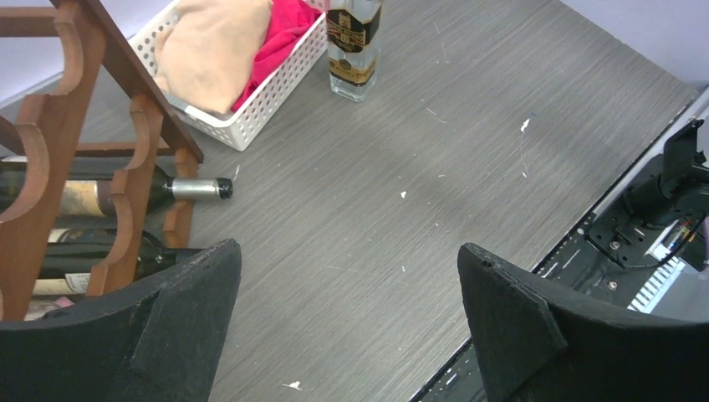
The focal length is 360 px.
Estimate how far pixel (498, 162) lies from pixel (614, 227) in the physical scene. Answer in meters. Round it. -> Roughly 0.18 meters.
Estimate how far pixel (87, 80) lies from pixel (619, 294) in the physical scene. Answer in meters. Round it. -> Roughly 0.63 meters.
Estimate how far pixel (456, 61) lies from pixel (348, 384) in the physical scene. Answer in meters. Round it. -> Roughly 0.53 meters.
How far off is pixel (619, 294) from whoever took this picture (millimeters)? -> 464 millimeters, roughly.
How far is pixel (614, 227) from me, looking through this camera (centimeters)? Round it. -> Approximately 49 centimeters.
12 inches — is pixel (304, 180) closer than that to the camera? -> no
